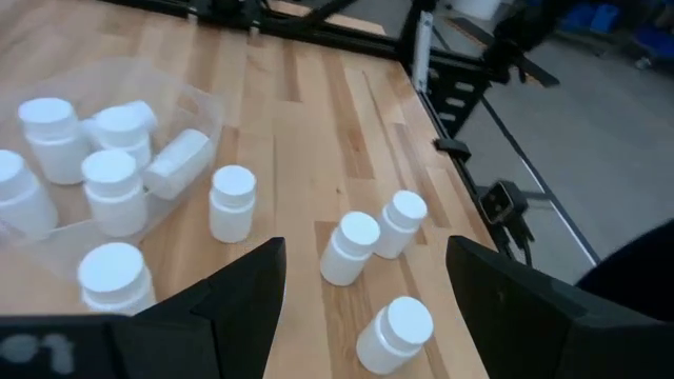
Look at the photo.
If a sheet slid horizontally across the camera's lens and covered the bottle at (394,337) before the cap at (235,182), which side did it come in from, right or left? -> right
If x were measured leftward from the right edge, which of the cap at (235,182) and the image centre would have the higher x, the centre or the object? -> the object
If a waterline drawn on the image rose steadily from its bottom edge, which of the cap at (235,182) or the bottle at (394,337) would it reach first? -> the bottle
